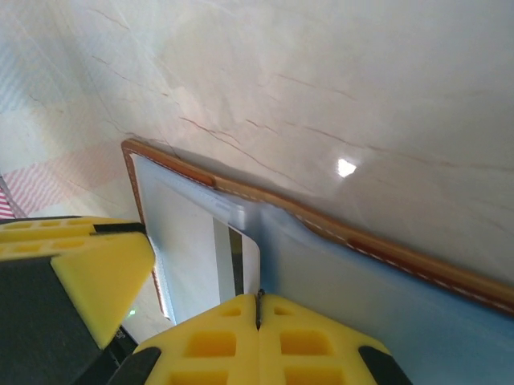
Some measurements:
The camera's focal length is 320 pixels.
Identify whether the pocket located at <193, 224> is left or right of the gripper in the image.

left

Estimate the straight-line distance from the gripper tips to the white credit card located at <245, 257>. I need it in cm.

1.7 cm

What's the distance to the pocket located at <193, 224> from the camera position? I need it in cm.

11.2 cm

